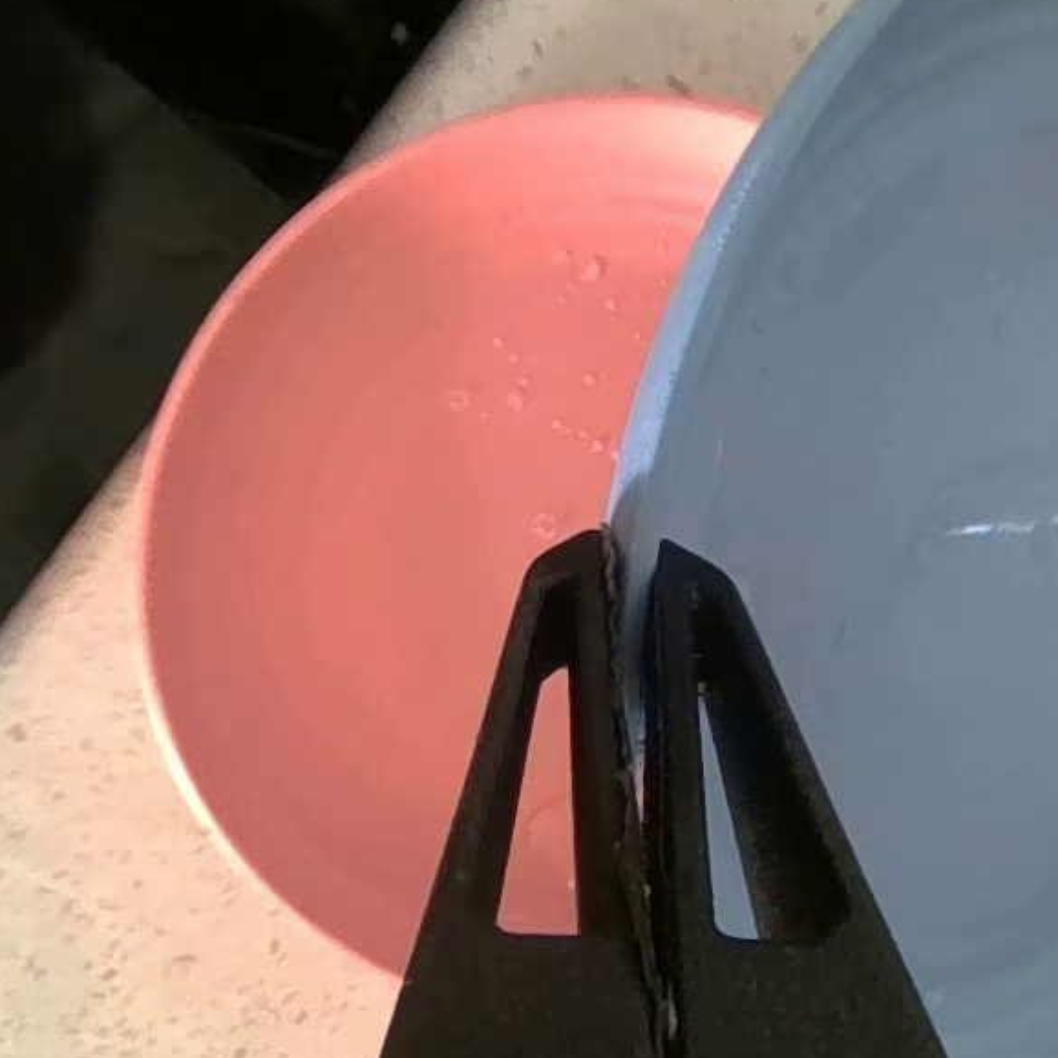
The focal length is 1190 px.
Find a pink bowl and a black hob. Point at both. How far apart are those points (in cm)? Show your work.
Pink bowl: at (399, 399), depth ≈ 25.9 cm
Black hob: at (179, 83), depth ≈ 24.2 cm
Offset across the image ≈ 7.6 cm
Depth offset = 25.9 − 24.2 = 1.7 cm
Distance = √(offset across the image² + depth offset²) = √(7.6² + 1.7²) = 7.8 cm
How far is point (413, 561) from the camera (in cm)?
27.3
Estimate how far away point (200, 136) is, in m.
0.245
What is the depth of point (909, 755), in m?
0.191
